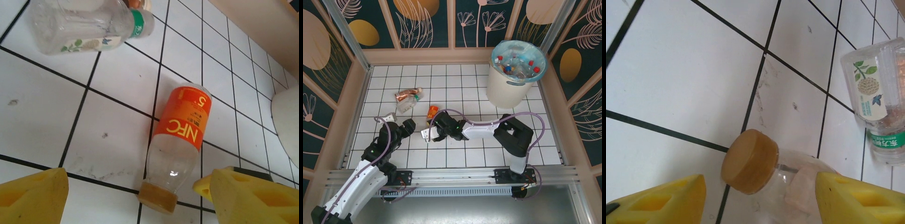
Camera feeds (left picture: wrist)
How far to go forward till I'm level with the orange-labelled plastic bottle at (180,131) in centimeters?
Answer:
Around 12.7 centimetres to go.
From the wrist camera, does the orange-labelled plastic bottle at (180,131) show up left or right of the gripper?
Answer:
It's right for the orange-labelled plastic bottle at (180,131).
